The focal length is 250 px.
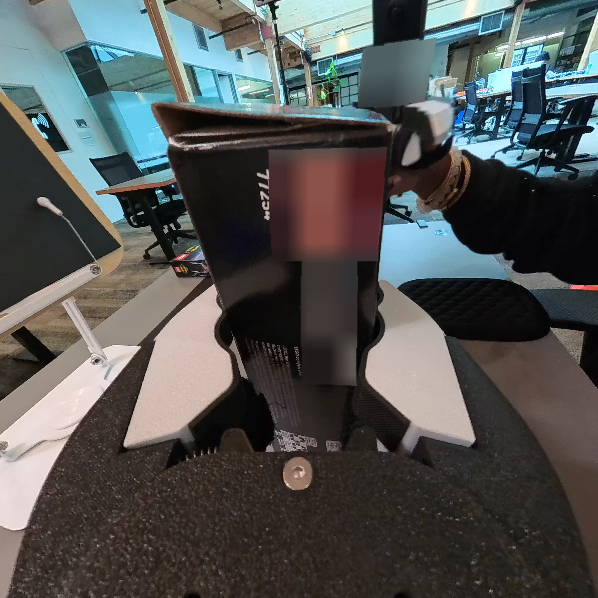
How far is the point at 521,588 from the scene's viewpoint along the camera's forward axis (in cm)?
3.7

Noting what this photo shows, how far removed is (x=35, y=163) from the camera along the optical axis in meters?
0.290

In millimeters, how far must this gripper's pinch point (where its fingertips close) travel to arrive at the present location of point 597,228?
387

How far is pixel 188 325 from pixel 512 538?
0.100m

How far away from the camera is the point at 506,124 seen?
10.897ft

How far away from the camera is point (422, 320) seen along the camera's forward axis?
0.315 ft

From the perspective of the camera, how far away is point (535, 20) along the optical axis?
483.7cm

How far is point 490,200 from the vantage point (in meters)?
0.298

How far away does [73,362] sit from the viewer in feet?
1.400

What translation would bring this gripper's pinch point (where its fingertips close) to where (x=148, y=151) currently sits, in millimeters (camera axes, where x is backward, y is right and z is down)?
(-4662, -2885, -2811)

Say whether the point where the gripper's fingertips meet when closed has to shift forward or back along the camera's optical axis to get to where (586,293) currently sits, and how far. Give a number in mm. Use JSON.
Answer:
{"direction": "forward", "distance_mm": 261}

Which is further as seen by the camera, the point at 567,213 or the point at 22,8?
the point at 22,8

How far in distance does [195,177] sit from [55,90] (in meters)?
6.114

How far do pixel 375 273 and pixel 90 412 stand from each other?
0.288 ft

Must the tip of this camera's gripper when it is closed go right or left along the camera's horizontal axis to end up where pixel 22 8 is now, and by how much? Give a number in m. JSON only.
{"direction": "left", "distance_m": 3.840}

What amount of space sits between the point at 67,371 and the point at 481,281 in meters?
0.677

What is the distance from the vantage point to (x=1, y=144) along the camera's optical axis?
268mm

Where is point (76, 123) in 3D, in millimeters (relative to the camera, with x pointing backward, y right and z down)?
(-4083, -3627, -2857)

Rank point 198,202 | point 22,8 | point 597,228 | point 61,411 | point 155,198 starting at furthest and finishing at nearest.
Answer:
1. point 22,8
2. point 155,198
3. point 61,411
4. point 597,228
5. point 198,202

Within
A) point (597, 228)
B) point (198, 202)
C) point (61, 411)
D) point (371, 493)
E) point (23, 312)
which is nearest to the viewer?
point (371, 493)

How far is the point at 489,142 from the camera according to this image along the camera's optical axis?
4.292 meters

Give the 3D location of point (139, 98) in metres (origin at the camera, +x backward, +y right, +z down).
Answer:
(-4.559, -2.906, -3.648)

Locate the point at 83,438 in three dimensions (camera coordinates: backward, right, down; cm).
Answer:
(-6.0, -5.2, 3.3)

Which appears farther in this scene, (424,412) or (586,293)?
(586,293)

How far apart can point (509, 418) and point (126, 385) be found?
10.3 cm

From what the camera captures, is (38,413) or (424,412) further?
(38,413)

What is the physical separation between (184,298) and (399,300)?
0.525 metres
